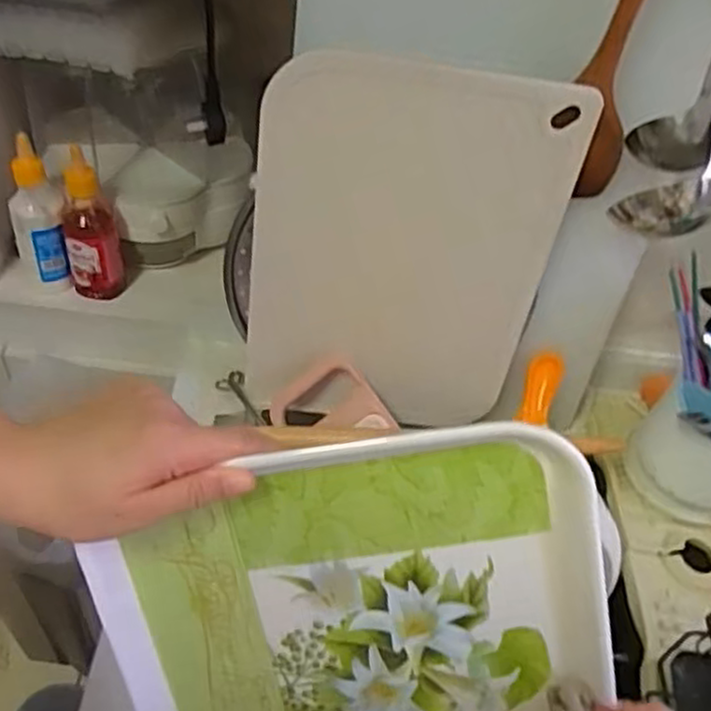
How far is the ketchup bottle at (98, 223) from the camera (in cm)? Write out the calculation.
Endpoints: (73, 145), (104, 301)
Actual size: about 17.2 cm
Size in the image = sqrt((104 - 73)^2 + (301 - 145)^2) = 159 px
Focal length: about 730 px
Depth = focal length * actual size / size in the image = 730 * 17.2 / 159 = 79.0 cm
